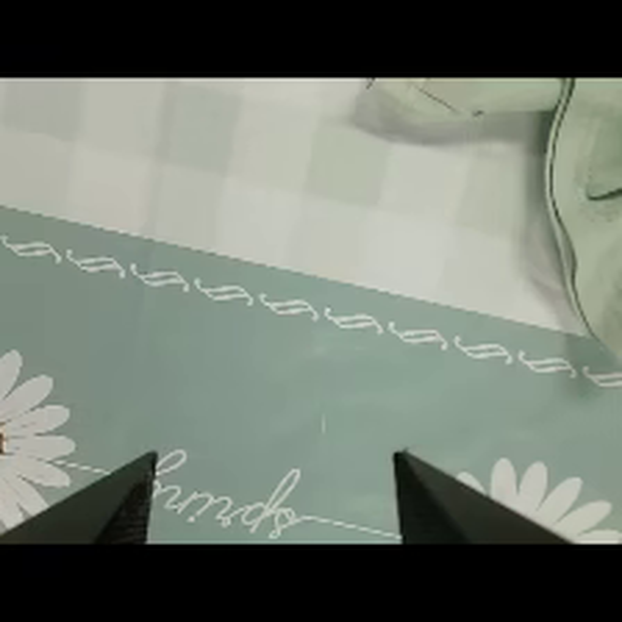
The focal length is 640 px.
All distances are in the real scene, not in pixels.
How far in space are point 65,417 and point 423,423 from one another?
8.12 inches

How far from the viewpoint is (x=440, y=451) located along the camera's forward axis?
364 millimetres

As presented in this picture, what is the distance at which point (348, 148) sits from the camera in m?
0.330

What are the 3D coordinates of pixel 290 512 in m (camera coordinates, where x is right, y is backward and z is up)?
(0.012, -0.376, -0.099)

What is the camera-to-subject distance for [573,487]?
366 millimetres

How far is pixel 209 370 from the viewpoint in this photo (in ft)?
1.181

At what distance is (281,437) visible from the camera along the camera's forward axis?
36.7cm

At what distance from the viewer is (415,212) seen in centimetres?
33.6

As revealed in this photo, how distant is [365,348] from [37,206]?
19.5 centimetres

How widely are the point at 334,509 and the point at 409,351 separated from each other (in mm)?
104

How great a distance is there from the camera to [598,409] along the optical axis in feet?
1.167

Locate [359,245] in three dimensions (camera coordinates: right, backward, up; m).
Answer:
(0.048, -0.341, 0.054)

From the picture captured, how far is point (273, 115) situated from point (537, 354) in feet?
0.629

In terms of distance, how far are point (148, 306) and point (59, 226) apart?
64 millimetres

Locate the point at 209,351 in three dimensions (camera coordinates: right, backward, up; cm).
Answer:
(-3.4, -35.7, -0.3)

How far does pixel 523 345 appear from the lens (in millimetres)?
350

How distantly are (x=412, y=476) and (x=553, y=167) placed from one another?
0.736 ft

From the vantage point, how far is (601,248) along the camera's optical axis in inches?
13.24
